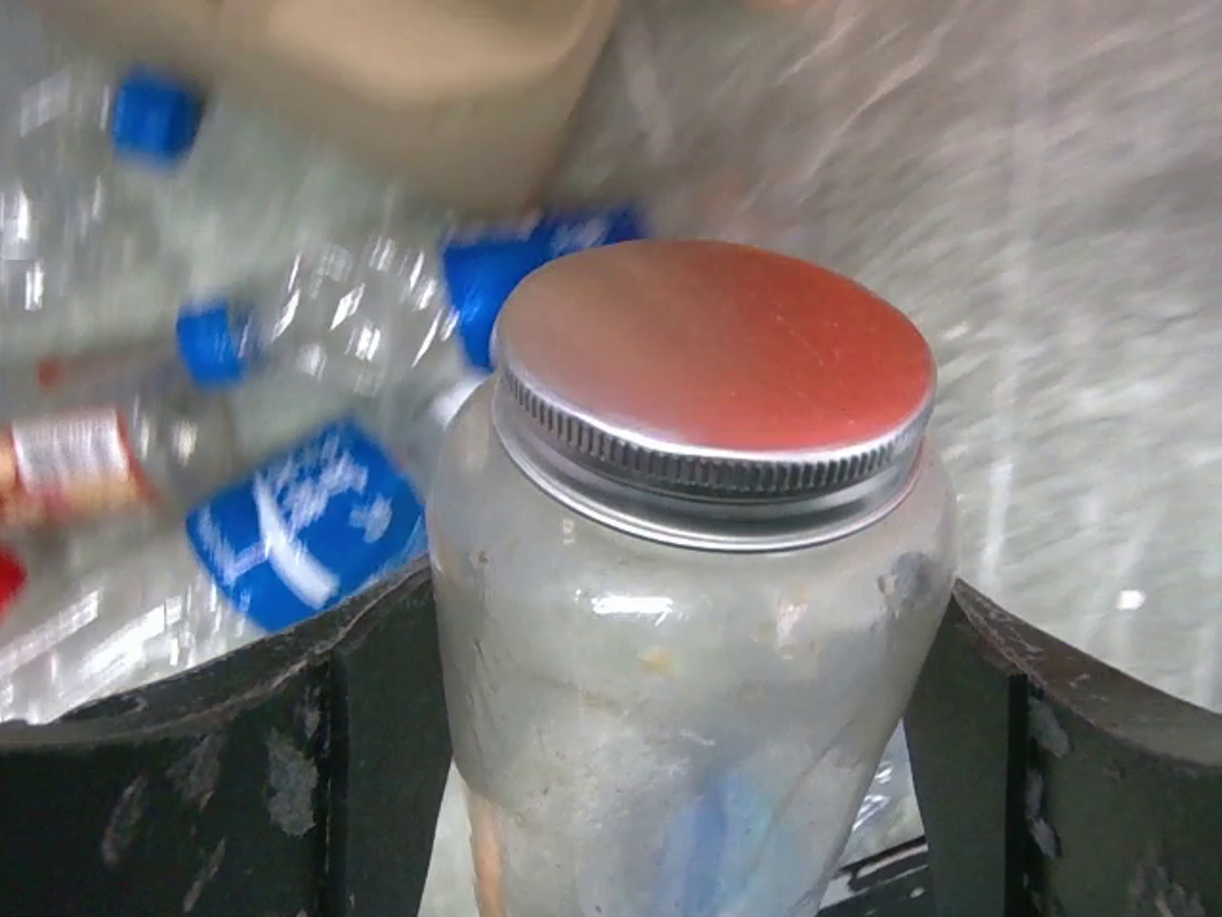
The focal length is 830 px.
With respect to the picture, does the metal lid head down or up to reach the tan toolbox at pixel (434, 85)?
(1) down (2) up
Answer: (2) up
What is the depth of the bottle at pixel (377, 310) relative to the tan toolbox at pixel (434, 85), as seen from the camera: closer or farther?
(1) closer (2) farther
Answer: (2) farther
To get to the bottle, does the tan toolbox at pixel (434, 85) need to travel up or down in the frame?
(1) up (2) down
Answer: (2) down
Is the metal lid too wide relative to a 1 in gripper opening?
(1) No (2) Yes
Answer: (2) Yes
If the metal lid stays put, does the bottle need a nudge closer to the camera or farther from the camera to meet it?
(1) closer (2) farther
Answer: (1) closer
